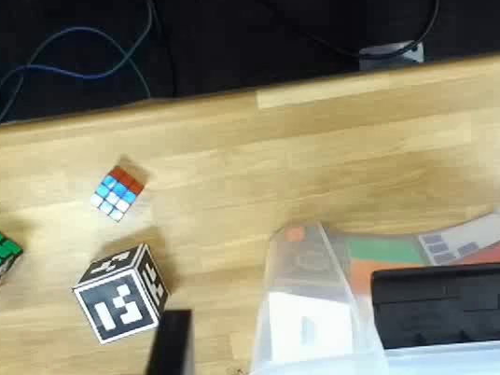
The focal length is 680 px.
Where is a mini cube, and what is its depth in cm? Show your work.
Location: (119, 289)
Edge pixels: (105, 257), (137, 331)
Size in pixels = sqrt((137 - 105)^2 + (331 - 257)^2) = 81 px
True size ≈ 6.8 cm
Depth = focal length * true size / size in pixels = 680 * 6.8 / 81 = 57.1 cm
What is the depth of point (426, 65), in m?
0.545
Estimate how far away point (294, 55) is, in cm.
127.8
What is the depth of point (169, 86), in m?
1.308
